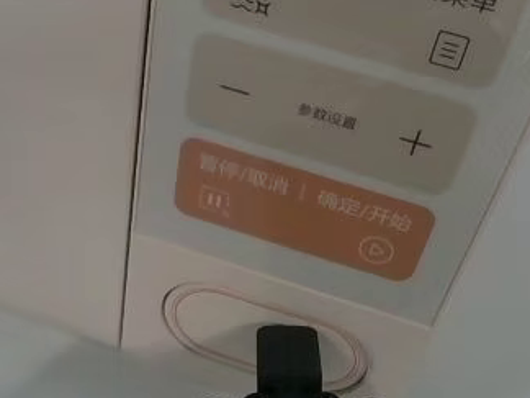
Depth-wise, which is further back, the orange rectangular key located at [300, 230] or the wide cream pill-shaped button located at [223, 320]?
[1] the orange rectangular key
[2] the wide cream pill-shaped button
[2]
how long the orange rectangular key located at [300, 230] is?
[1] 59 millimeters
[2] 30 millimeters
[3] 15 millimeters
[1]
